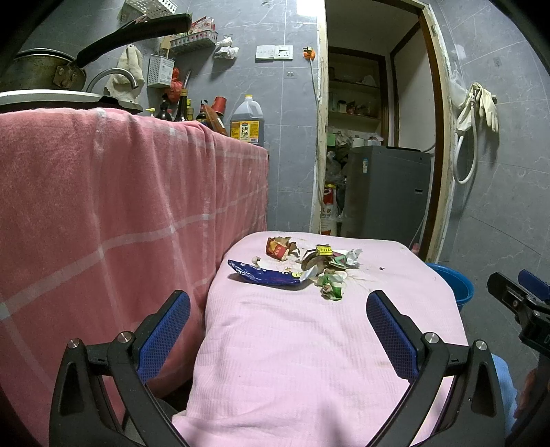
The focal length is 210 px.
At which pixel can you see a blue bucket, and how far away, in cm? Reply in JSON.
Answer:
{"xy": [454, 282], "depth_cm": 49.7}

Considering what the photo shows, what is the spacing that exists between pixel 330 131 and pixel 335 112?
0.223 metres

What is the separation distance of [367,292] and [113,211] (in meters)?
0.339

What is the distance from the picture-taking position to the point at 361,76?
1.681m

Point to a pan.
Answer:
(45,71)

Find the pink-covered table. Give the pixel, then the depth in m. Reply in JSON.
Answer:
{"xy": [309, 344], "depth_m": 0.218}

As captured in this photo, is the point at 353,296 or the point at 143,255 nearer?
the point at 143,255

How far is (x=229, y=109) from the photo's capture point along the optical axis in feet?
2.698

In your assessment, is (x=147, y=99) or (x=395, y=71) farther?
(x=395, y=71)

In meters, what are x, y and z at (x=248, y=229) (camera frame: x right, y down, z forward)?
(-0.084, -0.007, 0.640)

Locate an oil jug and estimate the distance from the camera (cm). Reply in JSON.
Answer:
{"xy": [246, 120], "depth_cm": 75.9}

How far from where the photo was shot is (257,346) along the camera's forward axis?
21.9cm

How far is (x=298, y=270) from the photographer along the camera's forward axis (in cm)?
38.4

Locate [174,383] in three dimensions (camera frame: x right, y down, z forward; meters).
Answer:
(-0.134, 0.200, 0.201)

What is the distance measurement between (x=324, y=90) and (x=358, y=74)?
5.087 feet

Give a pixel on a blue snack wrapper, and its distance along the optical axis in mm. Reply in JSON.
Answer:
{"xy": [266, 275], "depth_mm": 337}

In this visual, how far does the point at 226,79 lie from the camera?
0.775 m

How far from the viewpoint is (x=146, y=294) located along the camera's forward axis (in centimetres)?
18.1

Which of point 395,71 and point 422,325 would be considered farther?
point 395,71

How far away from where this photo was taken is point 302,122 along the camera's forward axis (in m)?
0.818

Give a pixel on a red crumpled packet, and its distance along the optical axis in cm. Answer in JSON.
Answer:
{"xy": [279, 248], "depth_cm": 40.7}

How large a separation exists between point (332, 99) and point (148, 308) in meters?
2.321

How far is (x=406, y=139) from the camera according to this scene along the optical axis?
4.898ft
